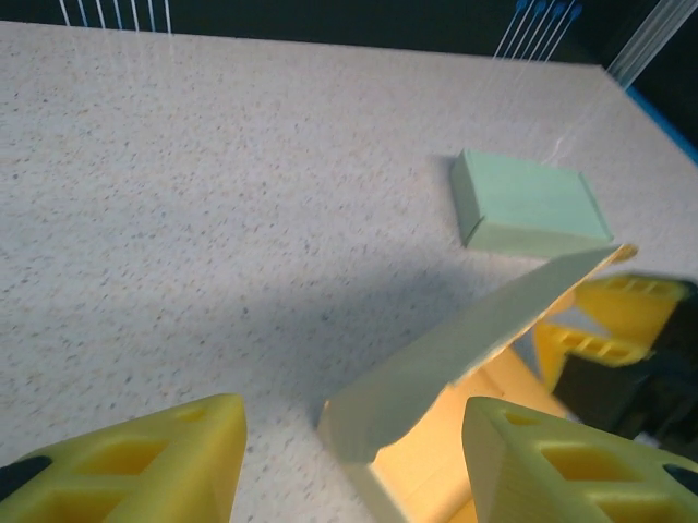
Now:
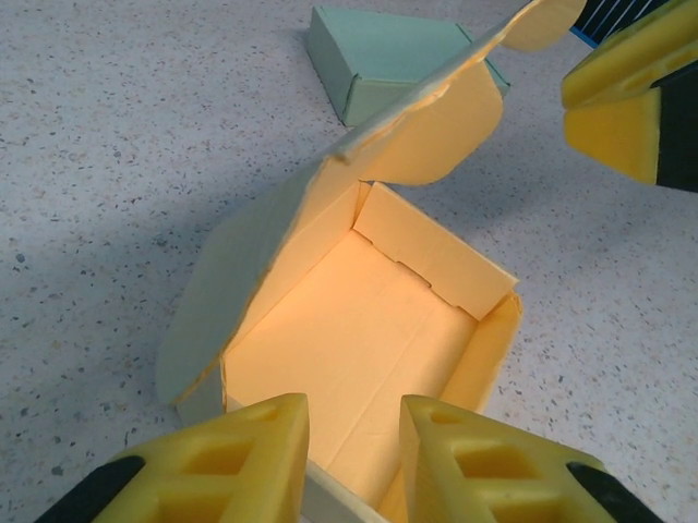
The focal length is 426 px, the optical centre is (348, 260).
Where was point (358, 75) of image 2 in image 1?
[484, 217]
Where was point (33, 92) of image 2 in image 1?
[264, 193]
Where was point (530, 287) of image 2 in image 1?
hidden
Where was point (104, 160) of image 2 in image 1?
[298, 250]
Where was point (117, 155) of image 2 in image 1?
[307, 247]
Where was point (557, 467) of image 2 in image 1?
on the gripper
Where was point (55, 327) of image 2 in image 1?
[258, 360]
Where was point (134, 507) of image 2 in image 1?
on the gripper
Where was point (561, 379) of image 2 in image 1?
hidden
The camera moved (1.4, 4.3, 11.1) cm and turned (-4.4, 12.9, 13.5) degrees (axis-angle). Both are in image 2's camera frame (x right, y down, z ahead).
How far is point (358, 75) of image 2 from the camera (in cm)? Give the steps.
In image 1: (484, 217)
Lens distortion: small
With the camera's turn undone = (484, 217) rotated by (4.4, -12.9, -13.5) degrees = (369, 168)
Parallax in y = 168 - 75 = 93 px
Pixels from centre = 168 - 260 = -92 px
Depth = (focal length * move down - pixels from centre * move ahead) / parallax = (426 * 4.3 - (-92) * 11.1) / 93 = (1831.8 - (-1021.2)) / 93 = 2853 / 93 = 30.7 cm
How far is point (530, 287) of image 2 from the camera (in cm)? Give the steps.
In image 1: hidden, so can't triangulate
Estimated depth ≈ 29.2 cm
